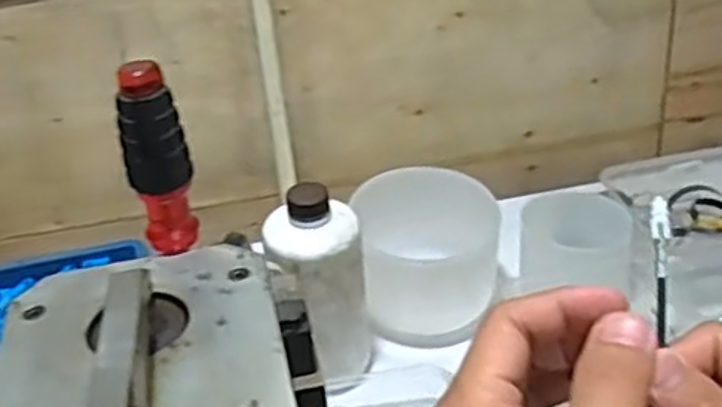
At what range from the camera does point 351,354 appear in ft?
2.17

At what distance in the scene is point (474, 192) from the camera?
705 mm

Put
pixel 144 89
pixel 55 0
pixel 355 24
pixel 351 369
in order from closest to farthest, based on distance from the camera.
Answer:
pixel 144 89, pixel 351 369, pixel 55 0, pixel 355 24

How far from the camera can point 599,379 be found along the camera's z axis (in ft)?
0.92

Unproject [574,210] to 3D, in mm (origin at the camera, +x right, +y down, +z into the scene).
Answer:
(174, 4, 712)

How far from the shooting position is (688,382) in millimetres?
344

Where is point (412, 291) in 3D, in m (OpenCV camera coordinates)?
(0.039, 0.069, 0.673)

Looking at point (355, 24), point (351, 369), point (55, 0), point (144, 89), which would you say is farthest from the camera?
point (355, 24)

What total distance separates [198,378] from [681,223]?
20.97 inches

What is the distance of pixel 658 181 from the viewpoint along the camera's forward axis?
0.79m

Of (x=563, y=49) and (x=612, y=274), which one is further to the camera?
(x=563, y=49)

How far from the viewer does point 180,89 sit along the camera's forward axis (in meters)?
0.86

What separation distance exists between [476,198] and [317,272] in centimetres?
17.7

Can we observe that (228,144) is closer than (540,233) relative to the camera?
No

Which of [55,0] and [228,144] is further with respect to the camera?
[228,144]

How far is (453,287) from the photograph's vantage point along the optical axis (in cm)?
69.8

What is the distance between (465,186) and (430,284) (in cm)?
8.9

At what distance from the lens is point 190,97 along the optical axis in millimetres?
868

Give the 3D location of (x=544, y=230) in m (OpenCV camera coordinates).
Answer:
(0.152, 0.022, 0.720)

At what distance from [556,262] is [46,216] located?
55.2 centimetres

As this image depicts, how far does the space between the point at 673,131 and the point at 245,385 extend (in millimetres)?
801

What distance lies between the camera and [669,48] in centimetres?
96.8
